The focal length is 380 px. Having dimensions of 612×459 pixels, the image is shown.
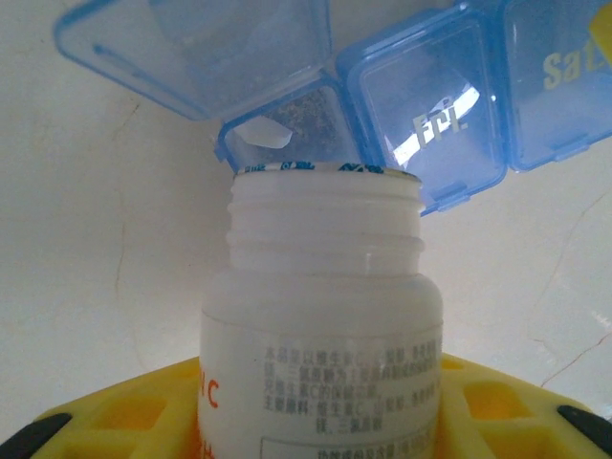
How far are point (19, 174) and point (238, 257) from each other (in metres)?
0.072

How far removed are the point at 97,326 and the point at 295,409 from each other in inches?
3.95

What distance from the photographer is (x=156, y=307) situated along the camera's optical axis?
4.84 inches

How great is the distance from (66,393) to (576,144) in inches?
7.15

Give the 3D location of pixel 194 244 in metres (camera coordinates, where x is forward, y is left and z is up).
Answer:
(0.111, 0.033, -0.005)

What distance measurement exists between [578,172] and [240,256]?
4.23 inches

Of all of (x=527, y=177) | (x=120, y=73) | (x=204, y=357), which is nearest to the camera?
(x=204, y=357)

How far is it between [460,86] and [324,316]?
0.053m

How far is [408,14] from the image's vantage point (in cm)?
8.3

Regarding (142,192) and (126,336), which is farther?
(126,336)

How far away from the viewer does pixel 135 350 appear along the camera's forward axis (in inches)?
5.23

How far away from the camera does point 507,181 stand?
0.111 meters

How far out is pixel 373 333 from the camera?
54 mm

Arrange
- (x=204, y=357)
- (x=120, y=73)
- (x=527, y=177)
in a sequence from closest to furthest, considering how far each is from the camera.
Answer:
(x=204, y=357) → (x=120, y=73) → (x=527, y=177)

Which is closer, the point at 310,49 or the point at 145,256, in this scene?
the point at 310,49

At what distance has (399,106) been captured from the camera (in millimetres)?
74

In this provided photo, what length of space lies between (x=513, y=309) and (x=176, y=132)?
134 millimetres

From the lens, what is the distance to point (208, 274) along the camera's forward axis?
4.64 inches

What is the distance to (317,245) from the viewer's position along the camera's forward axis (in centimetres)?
5.7

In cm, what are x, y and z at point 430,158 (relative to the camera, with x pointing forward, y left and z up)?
(8.0, -2.6, 1.5)

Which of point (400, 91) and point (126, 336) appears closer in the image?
point (400, 91)

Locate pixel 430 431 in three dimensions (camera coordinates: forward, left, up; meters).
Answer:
(0.060, -0.020, -0.033)

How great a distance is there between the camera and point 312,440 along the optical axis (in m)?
0.052
